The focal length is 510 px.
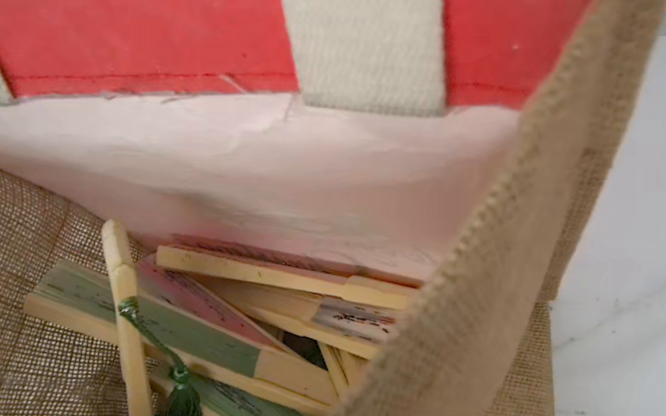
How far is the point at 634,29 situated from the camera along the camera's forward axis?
8.9 cm

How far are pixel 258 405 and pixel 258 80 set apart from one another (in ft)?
0.544

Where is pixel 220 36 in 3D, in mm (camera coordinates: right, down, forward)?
(-26, -37, 128)

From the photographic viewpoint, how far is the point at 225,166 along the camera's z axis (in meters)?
0.163

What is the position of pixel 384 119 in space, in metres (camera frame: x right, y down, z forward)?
(0.013, -0.020, 0.127)

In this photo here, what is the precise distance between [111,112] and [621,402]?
274 millimetres

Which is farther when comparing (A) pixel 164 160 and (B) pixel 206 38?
(A) pixel 164 160

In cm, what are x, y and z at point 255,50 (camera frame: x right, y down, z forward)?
(-1.8, -3.4, 12.8)

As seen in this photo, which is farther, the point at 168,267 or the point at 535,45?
the point at 168,267

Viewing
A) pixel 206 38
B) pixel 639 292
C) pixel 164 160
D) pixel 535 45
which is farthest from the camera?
pixel 639 292

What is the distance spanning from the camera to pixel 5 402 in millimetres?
206

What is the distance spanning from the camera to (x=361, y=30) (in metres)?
0.116

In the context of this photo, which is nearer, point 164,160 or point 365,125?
point 365,125

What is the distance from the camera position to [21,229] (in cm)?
22.0

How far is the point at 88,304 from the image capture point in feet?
0.741

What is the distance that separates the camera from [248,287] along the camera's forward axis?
286mm

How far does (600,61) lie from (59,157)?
0.171 m

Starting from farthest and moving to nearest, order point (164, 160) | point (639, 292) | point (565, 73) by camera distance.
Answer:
point (639, 292), point (164, 160), point (565, 73)

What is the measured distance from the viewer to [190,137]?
154mm

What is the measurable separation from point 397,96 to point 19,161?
5.90 inches

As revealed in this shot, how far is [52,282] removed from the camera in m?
0.226

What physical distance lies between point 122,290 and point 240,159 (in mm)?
67

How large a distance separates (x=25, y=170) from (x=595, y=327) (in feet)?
0.945
